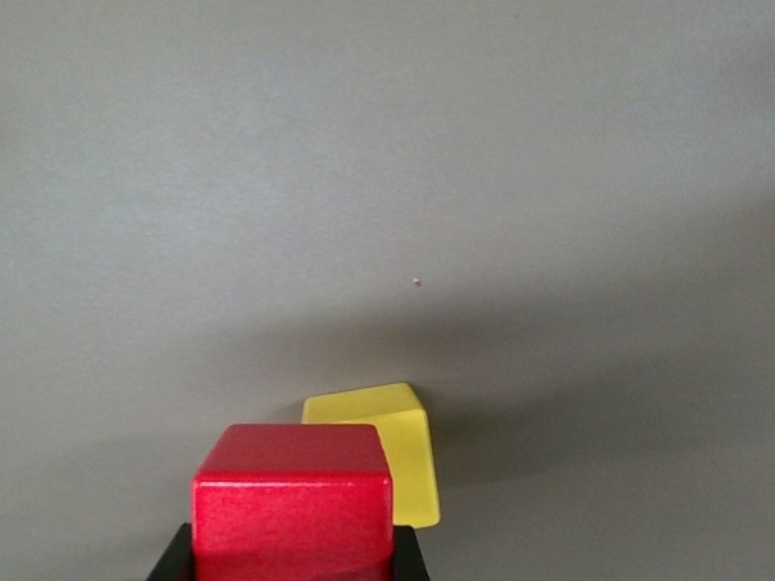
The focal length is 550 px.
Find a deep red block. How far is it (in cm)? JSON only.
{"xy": [291, 554], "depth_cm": 14.4}
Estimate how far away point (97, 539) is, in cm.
27.0
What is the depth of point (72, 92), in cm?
23.6
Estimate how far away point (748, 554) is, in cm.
27.6
